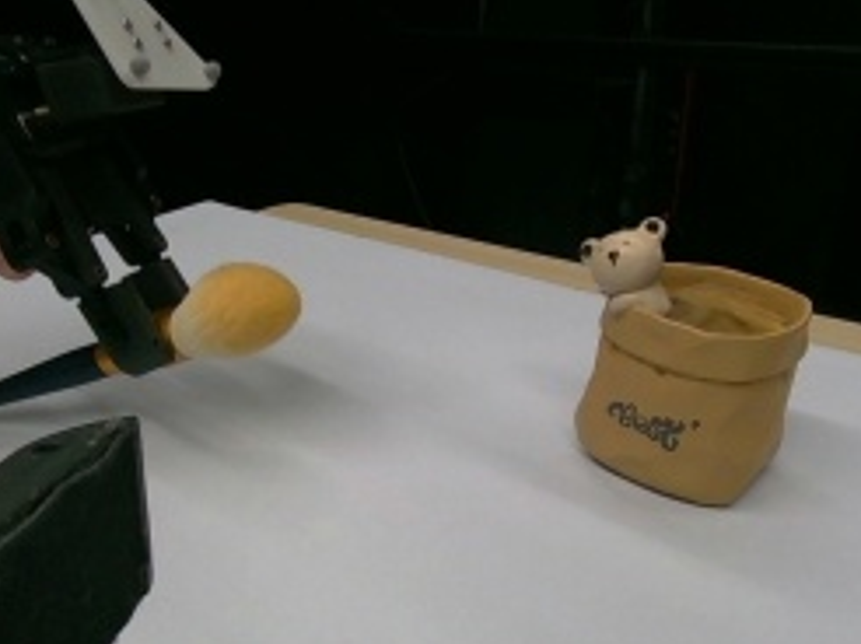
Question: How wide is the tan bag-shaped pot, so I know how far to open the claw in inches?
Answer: 2.9 inches

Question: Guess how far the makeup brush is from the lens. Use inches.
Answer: 12.5 inches

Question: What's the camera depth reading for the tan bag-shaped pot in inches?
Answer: 11.3 inches

